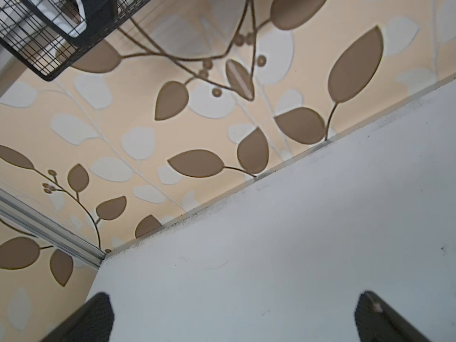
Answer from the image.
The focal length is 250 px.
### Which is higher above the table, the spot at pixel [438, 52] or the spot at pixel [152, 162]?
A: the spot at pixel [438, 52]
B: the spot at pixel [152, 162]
B

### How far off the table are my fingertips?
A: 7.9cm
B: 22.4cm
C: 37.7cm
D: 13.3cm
B

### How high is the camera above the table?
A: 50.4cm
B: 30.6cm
B

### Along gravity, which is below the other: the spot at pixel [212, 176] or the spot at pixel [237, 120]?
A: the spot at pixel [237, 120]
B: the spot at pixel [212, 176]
B

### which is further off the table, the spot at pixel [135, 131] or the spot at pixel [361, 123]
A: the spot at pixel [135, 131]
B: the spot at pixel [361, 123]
A

